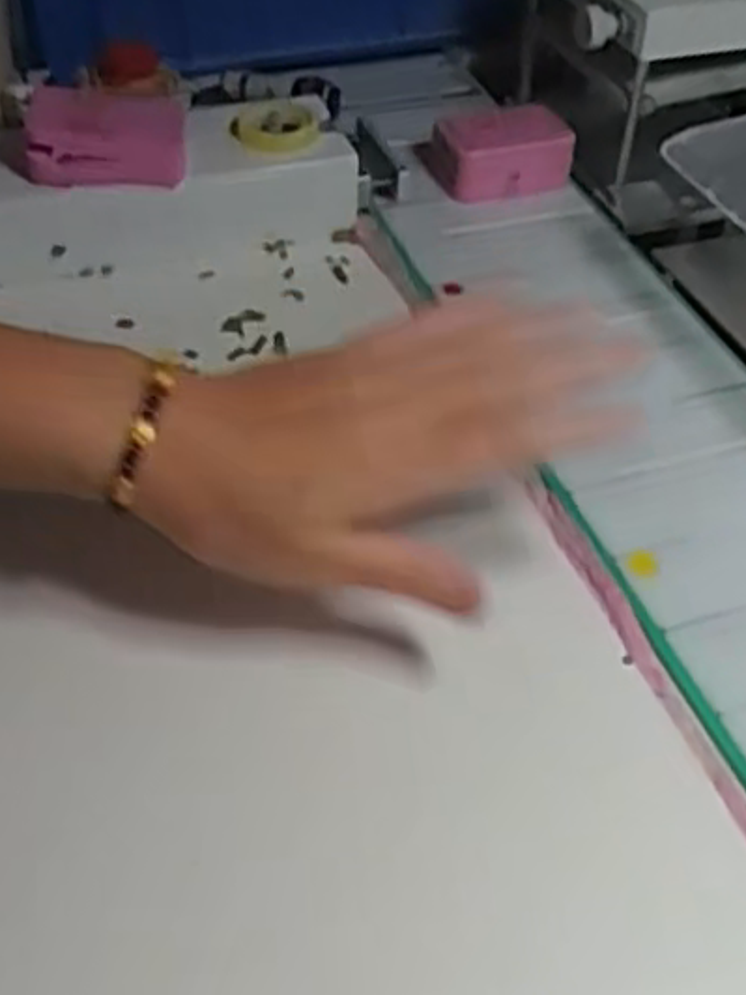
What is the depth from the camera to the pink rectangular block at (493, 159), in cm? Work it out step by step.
Edge pixels: (428, 161), (575, 142)
Actual size across the view ~ 8.2 cm
Apparent size = sqrt((575 - 428)**2 + (161 - 142)**2) = 148 px
Focal length ~ 1180 px
Distance = focal length * actual size / apparent size = 1180 * 8.2 / 148 = 65.4 cm
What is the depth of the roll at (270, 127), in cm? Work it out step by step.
Edge pixels: (232, 135), (321, 120)
Actual size across the view ~ 4.6 cm
Apparent size = sqrt((321 - 232)**2 + (135 - 120)**2) = 90 px
Distance = focal length * actual size / apparent size = 1180 * 4.6 / 90 = 60.3 cm
